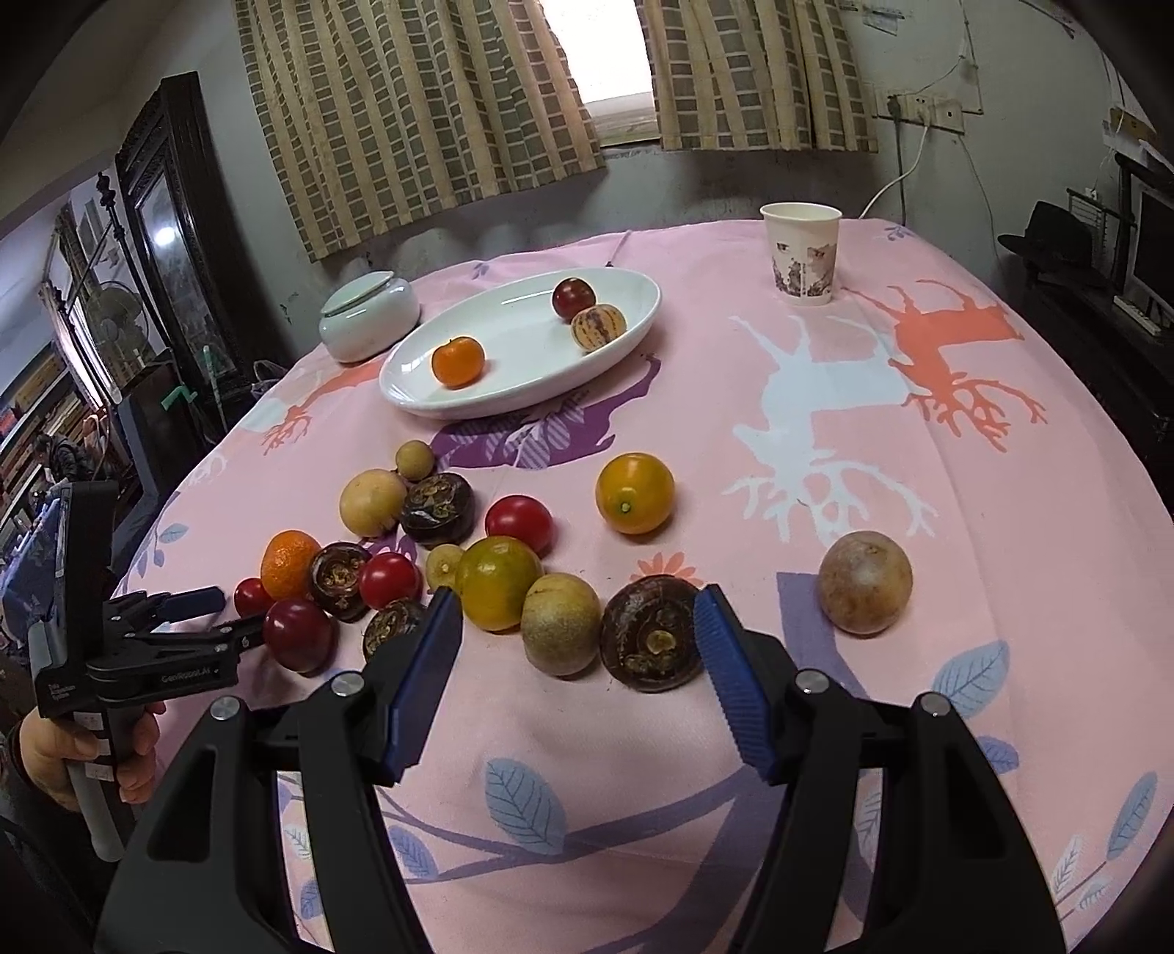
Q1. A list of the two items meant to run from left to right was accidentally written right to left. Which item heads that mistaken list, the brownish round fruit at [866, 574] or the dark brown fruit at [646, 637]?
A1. the brownish round fruit

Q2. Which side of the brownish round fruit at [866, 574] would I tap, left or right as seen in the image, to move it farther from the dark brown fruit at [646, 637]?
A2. left

